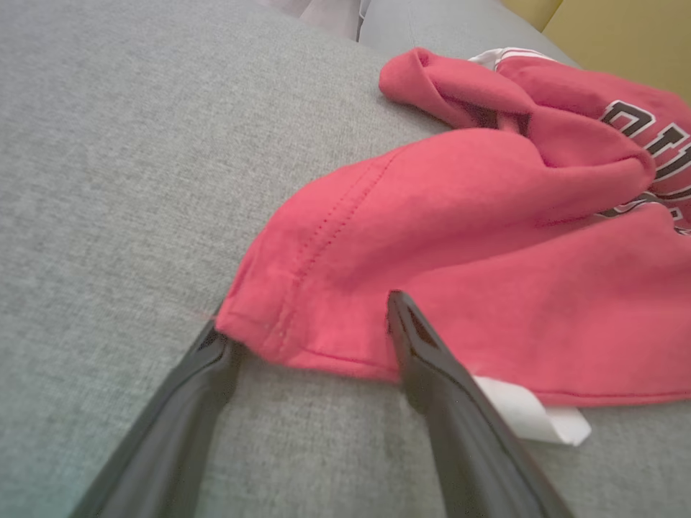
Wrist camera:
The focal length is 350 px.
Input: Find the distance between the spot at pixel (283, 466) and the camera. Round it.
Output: Looks like 8 cm.
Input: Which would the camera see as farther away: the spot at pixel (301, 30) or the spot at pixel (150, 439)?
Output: The spot at pixel (301, 30) lies farther out.
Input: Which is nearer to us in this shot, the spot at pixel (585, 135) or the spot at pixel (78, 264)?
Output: the spot at pixel (78, 264)
